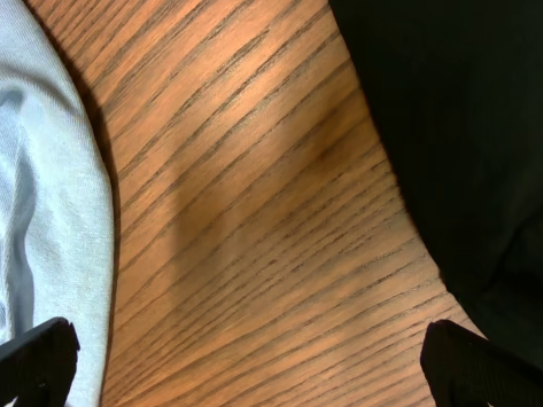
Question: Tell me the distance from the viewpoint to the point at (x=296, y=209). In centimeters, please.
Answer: 15.3 cm

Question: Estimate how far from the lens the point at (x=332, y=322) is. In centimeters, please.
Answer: 16.7 cm

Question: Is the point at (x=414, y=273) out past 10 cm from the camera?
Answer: yep

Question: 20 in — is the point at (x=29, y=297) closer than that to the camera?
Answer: yep

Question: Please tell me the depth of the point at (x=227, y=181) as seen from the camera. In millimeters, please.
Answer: 152 mm

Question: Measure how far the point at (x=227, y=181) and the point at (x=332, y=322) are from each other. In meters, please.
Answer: 0.078 m

